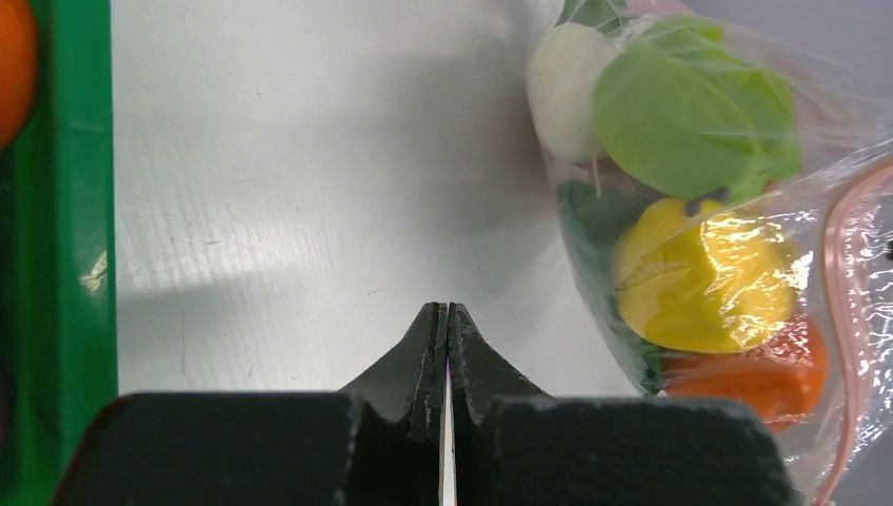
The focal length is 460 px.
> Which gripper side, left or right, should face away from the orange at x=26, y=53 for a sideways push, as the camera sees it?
right
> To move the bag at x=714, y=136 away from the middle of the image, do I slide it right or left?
right
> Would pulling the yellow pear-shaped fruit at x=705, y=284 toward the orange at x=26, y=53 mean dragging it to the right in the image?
no
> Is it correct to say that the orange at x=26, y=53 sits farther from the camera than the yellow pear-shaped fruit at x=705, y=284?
no
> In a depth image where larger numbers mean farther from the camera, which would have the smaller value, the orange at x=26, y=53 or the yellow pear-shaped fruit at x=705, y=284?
the orange
